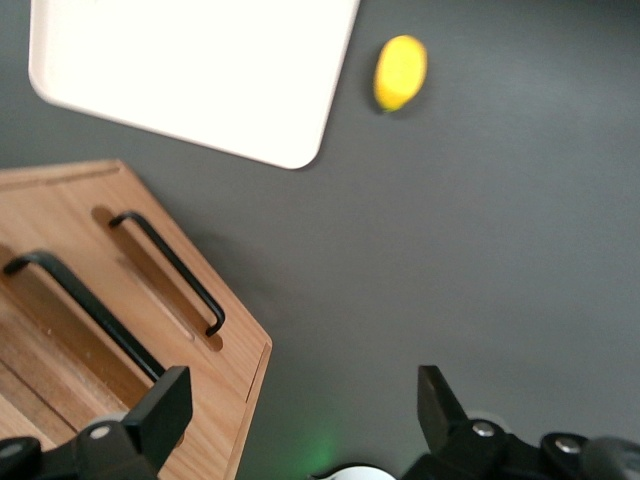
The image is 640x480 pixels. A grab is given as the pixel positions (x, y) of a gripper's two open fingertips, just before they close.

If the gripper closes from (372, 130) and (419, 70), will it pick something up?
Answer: No

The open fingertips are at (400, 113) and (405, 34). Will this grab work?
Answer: Yes

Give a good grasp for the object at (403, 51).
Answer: [[368, 70], [426, 79]]

